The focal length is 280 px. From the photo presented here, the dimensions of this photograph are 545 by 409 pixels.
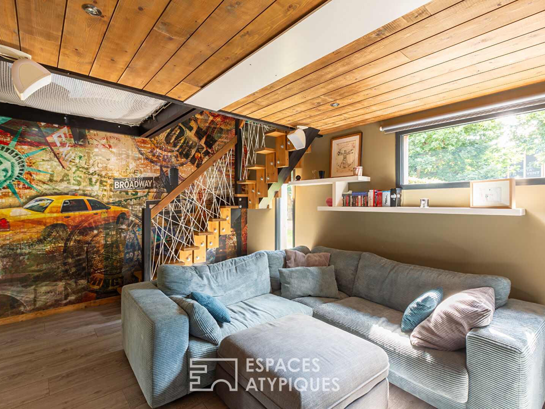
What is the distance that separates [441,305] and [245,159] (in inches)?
141

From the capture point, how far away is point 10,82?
7.75 feet

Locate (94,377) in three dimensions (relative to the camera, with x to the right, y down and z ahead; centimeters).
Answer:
(-141, 138, 218)

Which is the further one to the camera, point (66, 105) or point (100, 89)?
point (66, 105)

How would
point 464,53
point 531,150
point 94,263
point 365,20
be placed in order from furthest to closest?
point 94,263
point 531,150
point 464,53
point 365,20

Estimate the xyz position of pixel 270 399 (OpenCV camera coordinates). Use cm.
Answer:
(-1, 110, 158)

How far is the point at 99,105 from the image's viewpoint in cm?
296

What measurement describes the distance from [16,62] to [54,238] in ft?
8.37

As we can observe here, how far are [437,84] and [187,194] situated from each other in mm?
3420

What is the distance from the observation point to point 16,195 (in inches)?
123

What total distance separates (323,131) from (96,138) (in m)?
3.02

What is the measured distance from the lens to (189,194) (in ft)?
14.1

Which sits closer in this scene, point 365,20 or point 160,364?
point 365,20

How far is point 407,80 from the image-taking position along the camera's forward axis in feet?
7.06

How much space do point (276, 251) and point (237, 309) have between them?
3.23 feet

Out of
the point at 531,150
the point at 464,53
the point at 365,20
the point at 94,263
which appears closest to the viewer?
the point at 365,20

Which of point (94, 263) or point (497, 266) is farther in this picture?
point (94, 263)

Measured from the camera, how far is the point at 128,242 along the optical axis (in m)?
3.89

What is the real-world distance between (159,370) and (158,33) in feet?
6.77

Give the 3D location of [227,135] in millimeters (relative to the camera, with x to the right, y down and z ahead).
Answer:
(-776, -1166, 4734)

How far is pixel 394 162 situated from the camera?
325 centimetres

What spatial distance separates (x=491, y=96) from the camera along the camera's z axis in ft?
8.47

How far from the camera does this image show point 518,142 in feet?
8.17
